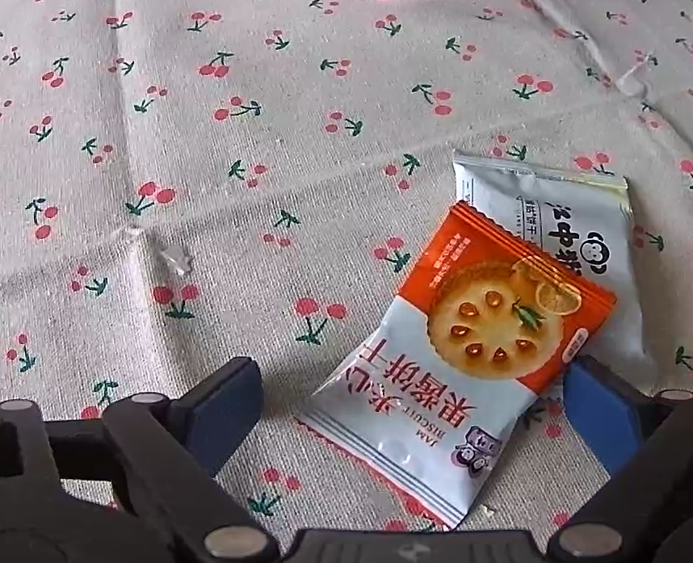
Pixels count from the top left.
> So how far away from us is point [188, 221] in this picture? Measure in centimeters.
Around 18.9 cm.
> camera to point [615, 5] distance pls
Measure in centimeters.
Point [615, 5] sits about 26.3 cm away.
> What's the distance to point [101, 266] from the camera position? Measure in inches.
Somewhere near 7.1 in.
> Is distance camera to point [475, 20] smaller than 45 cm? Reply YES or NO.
YES.
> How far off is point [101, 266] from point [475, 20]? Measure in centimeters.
About 18.1 cm, straight-line.
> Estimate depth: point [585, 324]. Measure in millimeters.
I'd say 143 mm.
